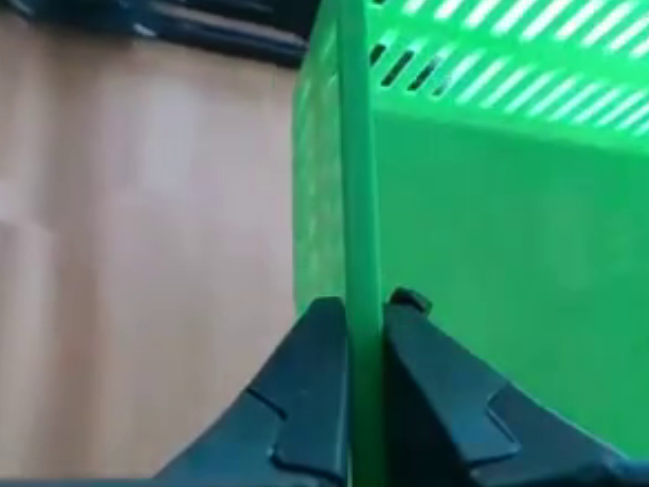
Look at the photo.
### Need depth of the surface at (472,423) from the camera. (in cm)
6.9 cm or so.

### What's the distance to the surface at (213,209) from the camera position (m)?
Its depth is about 0.606 m.

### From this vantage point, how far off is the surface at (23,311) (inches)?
Maybe 19.6 in.

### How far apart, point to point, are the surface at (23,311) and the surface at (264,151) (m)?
~0.264 m

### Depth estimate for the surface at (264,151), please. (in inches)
26.1 in.

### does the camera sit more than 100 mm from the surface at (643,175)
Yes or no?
Yes

